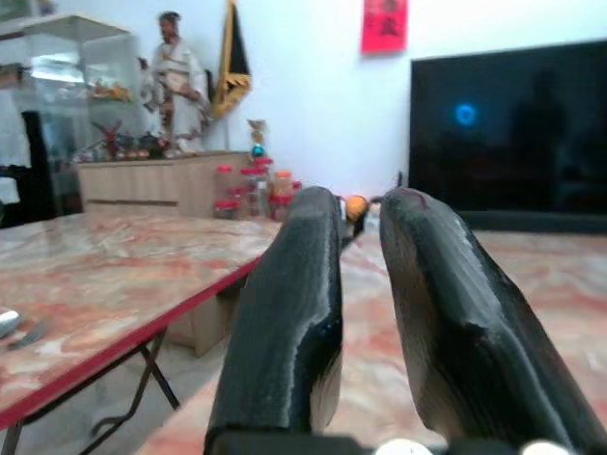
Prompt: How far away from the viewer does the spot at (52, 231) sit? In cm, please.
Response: 101

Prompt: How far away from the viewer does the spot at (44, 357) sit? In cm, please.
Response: 41

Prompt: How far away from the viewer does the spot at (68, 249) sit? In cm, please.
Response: 84

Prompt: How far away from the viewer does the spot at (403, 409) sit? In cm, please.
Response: 28

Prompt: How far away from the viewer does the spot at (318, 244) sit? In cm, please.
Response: 7

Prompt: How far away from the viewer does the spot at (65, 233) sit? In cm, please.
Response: 98

